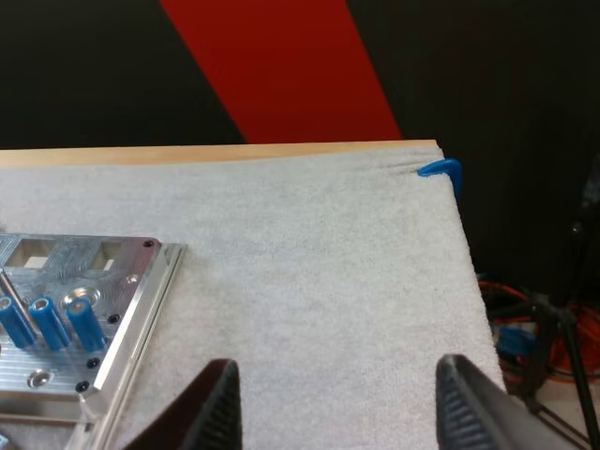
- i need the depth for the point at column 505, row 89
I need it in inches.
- 41.5 inches
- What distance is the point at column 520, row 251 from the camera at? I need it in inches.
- 52.3 inches
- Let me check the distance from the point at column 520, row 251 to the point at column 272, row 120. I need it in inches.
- 25.8 inches
